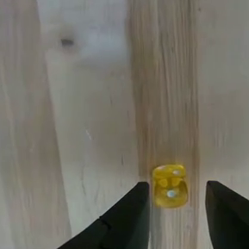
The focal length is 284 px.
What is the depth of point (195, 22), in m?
0.10
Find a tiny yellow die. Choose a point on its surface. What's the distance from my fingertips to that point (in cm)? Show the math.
Where the fingertips would meet: at (183, 200), depth ≈ 10.9 cm
Tiny yellow die: at (169, 186), depth ≈ 11.8 cm
Ahead = object depth - fingertip depth = 11.8 - 10.9 = 0.9 cm
Right of the fingertips ≈ -0.5 cm
Down from the fingertips ≈ -0.4 cm
Distance = √(ahead² + right² + down²) = √(0.9² + (-0.5)² + (-0.4)²) = 1.1 cm
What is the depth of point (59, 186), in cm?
12.3
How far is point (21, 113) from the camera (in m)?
0.11
